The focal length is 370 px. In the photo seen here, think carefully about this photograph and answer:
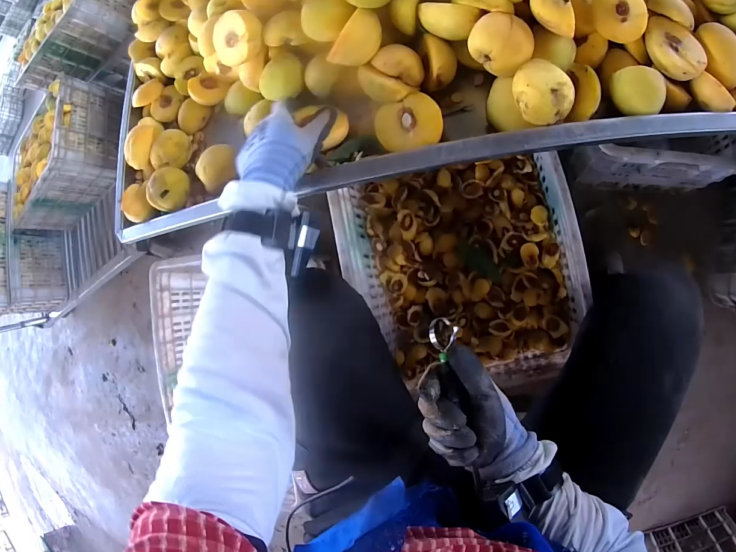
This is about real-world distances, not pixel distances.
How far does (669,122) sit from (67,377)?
238.5cm

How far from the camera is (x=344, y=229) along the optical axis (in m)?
0.576

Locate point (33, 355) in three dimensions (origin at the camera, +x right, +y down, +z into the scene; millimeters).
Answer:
(-2258, 590, 1700)

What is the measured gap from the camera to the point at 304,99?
1.452 feet

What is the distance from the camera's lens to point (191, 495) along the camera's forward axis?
186mm

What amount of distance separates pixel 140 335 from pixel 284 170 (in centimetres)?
119.8

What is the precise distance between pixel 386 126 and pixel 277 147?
12.1 centimetres

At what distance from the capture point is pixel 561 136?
295 mm

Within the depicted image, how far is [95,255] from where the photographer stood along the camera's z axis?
1.026 meters

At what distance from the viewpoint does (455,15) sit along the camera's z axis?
0.291 metres

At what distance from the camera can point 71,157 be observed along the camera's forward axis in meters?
0.757

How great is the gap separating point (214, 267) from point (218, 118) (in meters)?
0.332

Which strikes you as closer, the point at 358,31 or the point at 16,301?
the point at 358,31

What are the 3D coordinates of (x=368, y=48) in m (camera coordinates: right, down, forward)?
(0.003, -0.243, 0.342)

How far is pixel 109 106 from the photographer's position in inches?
34.87

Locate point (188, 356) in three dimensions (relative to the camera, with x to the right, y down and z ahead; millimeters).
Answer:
(-149, 70, 281)

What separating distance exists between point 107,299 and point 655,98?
1.672m

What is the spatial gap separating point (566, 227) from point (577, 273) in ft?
0.214

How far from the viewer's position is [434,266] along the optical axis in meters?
0.632
